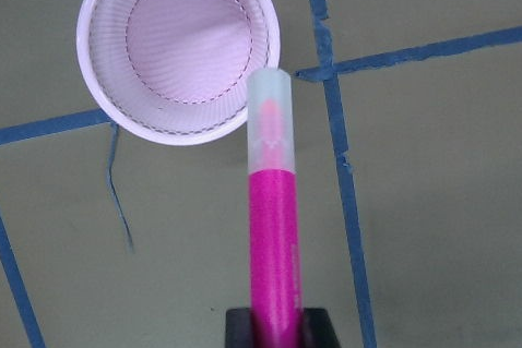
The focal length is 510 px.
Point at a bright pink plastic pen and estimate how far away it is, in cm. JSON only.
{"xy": [272, 225], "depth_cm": 15.7}
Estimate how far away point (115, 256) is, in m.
0.353
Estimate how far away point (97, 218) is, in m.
0.346
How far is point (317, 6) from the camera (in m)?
0.317
